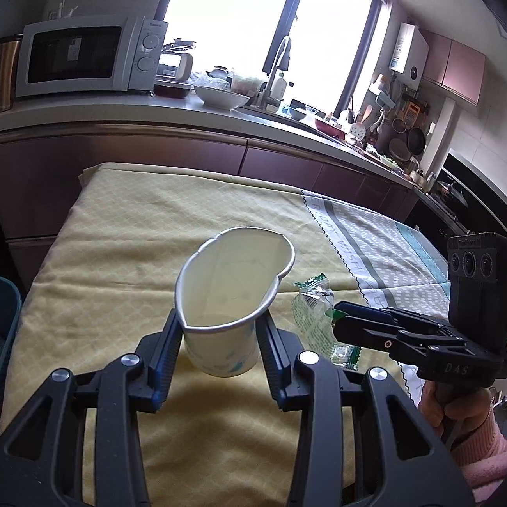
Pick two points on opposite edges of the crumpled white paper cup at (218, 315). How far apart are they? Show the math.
Real span ≈ 8.9 cm
Opposite edges: (199, 369), (252, 226)
Span in pixels = √((252 − 199)² + (369 − 226)²) = 153 px
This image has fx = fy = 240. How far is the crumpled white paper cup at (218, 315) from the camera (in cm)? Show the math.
Distance from the camera = focal length × real span ÷ span in pixels = 240 × 8.9 ÷ 153 = 14.0 cm
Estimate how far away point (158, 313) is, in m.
0.186
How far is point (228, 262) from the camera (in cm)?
13.7
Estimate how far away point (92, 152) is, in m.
0.468
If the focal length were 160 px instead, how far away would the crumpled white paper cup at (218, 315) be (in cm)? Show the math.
Distance from the camera = focal length × real span ÷ span in pixels = 160 × 8.9 ÷ 153 = 9.3 cm
